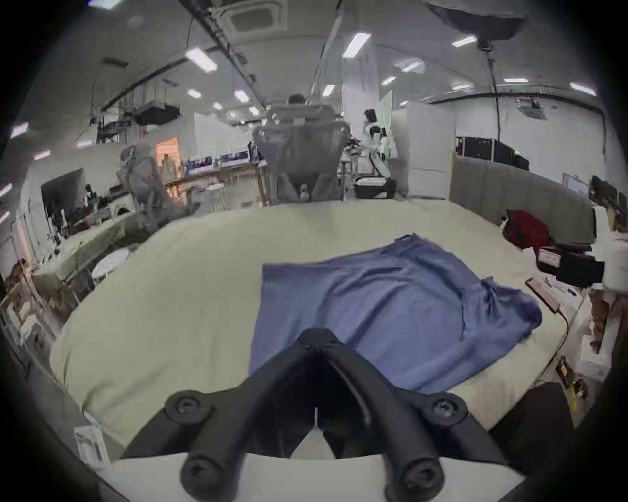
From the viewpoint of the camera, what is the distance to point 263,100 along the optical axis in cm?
559.8

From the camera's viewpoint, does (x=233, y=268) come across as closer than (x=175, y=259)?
Yes

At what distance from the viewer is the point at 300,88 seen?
17.612 ft

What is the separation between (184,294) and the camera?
1.290ft

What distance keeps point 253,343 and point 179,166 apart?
7.624 ft

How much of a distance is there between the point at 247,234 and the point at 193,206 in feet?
4.086

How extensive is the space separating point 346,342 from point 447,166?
3.721 metres

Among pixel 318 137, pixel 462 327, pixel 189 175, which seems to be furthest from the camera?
pixel 189 175

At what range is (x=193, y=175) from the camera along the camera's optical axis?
5.218ft

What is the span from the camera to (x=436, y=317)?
30.5 cm

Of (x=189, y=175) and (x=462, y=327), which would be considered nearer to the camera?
(x=462, y=327)

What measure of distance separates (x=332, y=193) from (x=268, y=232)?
63.4cm

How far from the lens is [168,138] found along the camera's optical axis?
176.42 inches

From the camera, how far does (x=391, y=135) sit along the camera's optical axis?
305.2 cm

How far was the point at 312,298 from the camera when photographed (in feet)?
1.220

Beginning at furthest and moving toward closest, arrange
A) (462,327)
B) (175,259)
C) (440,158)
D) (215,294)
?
(440,158), (175,259), (215,294), (462,327)

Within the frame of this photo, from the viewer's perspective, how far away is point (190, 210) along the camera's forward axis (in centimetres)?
146.1

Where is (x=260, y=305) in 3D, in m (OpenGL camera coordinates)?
(-0.112, -0.112, -0.367)

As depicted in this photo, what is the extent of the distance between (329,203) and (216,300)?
0.821 meters

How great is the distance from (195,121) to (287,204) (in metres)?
6.639

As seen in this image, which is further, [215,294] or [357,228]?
[357,228]

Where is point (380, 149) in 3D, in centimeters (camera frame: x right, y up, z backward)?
(108.1, 168.8, -265.0)

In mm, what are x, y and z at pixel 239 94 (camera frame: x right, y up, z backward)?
(-2749, 5761, -4868)
